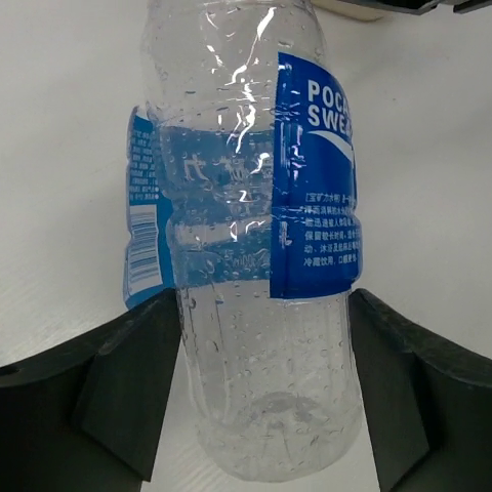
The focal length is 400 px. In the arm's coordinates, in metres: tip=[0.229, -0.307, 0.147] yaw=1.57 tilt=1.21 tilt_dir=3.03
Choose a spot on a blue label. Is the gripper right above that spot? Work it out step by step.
Blue label: pixel (315, 226)
Spot straight below the gripper: (265, 295)
Gap right in the picture ~ 0.008 m
Gap up in the picture ~ 0.017 m
Picture right, in the arm's axes = (cos(yaw), sin(yaw)) = (cos(1.57), sin(1.57)) = (0.001, 1.000)
Picture up, in the arm's axes = (-sin(yaw), cos(yaw)) = (-1.000, 0.001)
Move = gap right * picture right + gap up * picture up = 0.008 * (0.001, 1.000) + 0.017 * (-1.000, 0.001) = (-0.017, 0.008) m
Target = tip + move = (0.229, -0.307) + (-0.017, 0.008) = (0.212, -0.299) m
Distance to move = sqrt((-0.017)**2 + 0.008**2) = 0.019 m
Lined up (within 0.02 m)? 0.019 < 0.02, so yes
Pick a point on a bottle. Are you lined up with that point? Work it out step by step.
Bottle: pixel (249, 115)
Spot straight below the gripper: (265, 295)
Gap right in the picture ~ -0.014 m
Gap up in the picture ~ 0.052 m
Picture right, in the arm's axes = (cos(yaw), sin(yaw)) = (cos(1.57), sin(1.57)) = (0.001, 1.000)
Picture up, in the arm's axes = (-sin(yaw), cos(yaw)) = (-1.000, 0.001)
Move = gap right * picture right + gap up * picture up = -0.014 * (0.001, 1.000) + 0.052 * (-1.000, 0.001) = (-0.052, -0.014) m
Target = tip + move = (0.229, -0.307) + (-0.052, -0.014) = (0.177, -0.321) m
Distance to move = sqrt((-0.052)**2 + (-0.014)**2) = 0.054 m
Lined up (within 0.02 m)? 0.054 >= 0.02, so no
